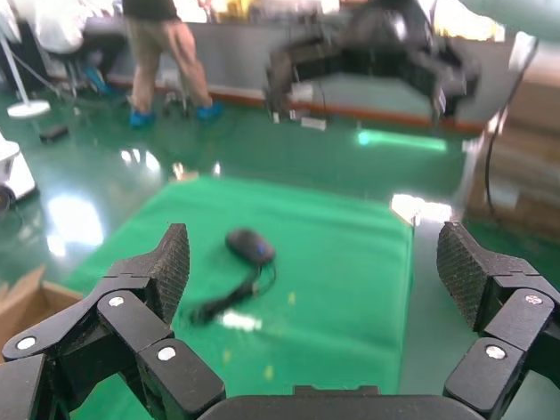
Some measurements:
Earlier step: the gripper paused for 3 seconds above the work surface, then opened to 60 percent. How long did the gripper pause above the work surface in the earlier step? It paused for 3 seconds.
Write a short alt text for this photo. A blurry view between two black gripper fingers shows a workspace with a shiny green floor and a person standing in the background.
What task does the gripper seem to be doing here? It seems to be getting ready to pick up a computer mouse.
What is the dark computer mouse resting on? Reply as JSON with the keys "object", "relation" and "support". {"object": "computer mouse", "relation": "on", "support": "green surface"}
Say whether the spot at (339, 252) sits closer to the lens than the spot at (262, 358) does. No
